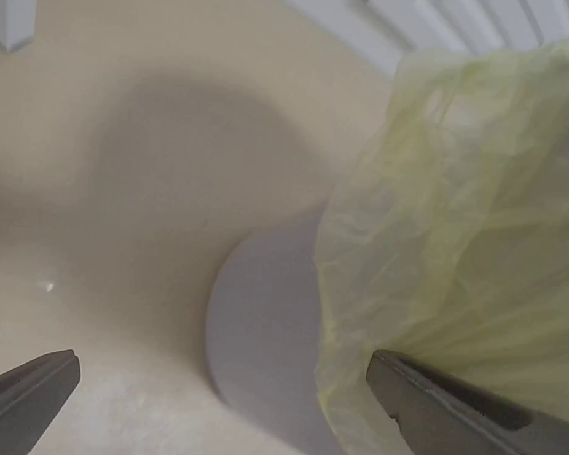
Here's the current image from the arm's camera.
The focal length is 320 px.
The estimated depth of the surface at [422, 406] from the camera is 2.9 inches.
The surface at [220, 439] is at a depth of 8.4 inches.
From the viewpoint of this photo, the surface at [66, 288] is 6.6 inches away.
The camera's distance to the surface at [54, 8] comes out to 7.3 inches.
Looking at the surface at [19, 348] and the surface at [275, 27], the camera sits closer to the surface at [19, 348].
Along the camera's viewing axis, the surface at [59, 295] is 6.4 inches out.
